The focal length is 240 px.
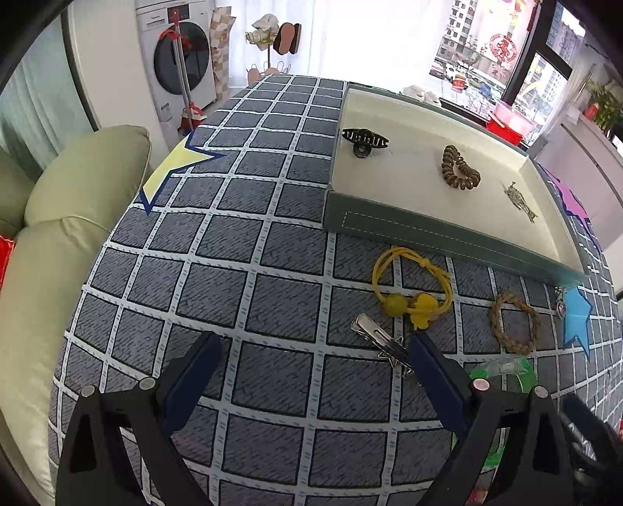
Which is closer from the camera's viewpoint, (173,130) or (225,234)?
(225,234)

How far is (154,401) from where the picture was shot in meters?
0.06

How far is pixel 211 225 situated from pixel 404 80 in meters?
1.83

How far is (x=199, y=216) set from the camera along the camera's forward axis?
6.09 inches

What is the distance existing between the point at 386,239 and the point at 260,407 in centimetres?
12.3

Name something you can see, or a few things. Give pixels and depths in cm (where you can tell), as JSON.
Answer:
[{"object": "cream cushion", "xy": [50, 233]}, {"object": "brown coil hair tie", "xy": [460, 168]}, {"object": "shallow cream-lined tray", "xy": [436, 230], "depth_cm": 13.1}, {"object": "yellow hair tie", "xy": [413, 284]}, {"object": "braided bracelet", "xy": [514, 323]}, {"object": "silver hair clip", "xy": [383, 344], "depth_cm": 11.7}]

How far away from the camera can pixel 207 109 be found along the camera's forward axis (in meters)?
1.30

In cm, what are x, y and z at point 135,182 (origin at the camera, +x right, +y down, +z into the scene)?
(-32.4, -15.2, 32.9)

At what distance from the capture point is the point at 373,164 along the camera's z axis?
189 mm

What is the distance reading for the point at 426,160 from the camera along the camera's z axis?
0.20m

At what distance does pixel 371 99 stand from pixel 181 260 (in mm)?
269

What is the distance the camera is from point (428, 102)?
3.917 feet

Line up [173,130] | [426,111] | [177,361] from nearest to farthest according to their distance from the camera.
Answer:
1. [177,361]
2. [426,111]
3. [173,130]

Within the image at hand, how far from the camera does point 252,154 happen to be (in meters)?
0.19

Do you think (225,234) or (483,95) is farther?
(483,95)

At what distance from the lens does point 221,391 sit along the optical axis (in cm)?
10.3

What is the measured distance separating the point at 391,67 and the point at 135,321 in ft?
6.16

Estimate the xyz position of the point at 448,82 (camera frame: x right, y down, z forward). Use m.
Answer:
(1.038, -1.416, 1.221)
